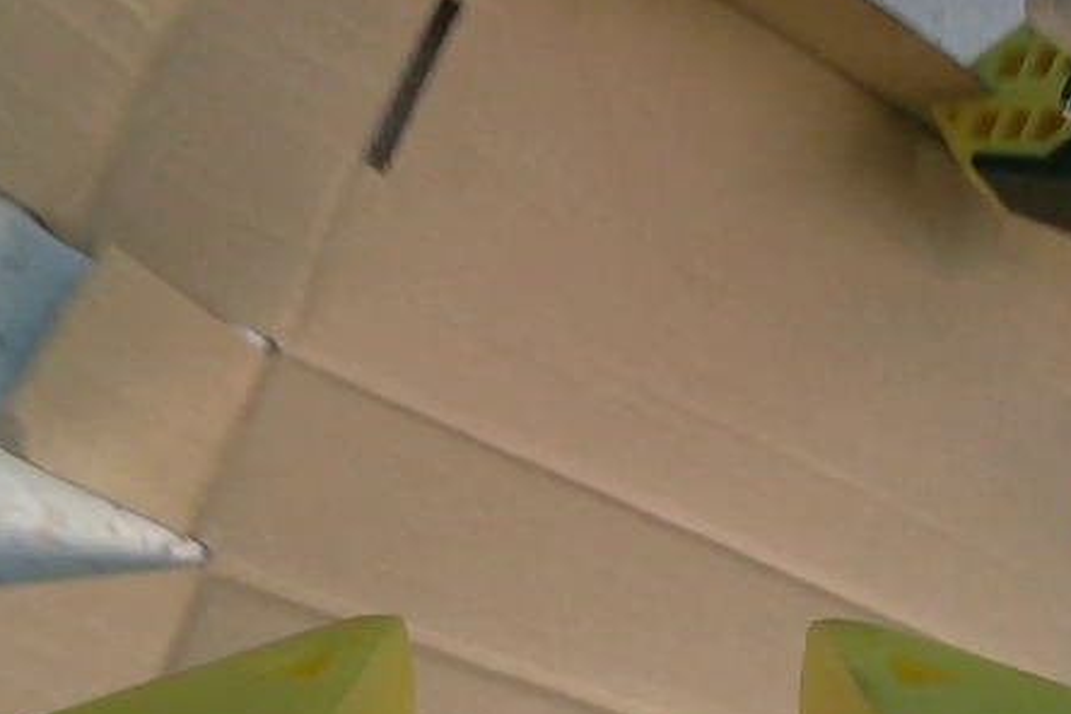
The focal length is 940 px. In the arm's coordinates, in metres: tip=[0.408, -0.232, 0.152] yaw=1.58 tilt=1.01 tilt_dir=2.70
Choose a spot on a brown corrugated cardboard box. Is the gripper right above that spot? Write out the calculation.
Brown corrugated cardboard box: at (666, 365)
Spot straight below the gripper: (235, 684)
Error right in the picture ≈ 0.114 m
Error up in the picture ≈ 0.095 m
Picture right, in the arm's axes = (cos(yaw), sin(yaw)) = (cos(1.58), sin(1.58)) = (-0.009, 1.000)
Picture up, in the arm's axes = (-sin(yaw), cos(yaw)) = (-1.000, -0.009)
Move = error right · picture right + error up · picture up = 0.114 · (-0.009, 1.000) + 0.095 · (-1.000, -0.009) = (-0.096, 0.113) m
Goal = tip + move = (0.408, -0.232) + (-0.096, 0.113) = (0.312, -0.119) m
Length of the move = √((-0.096)² + 0.113²) = 0.148 m
Lined up (within 0.02 m)? 0.148 ≥ 0.02, so no
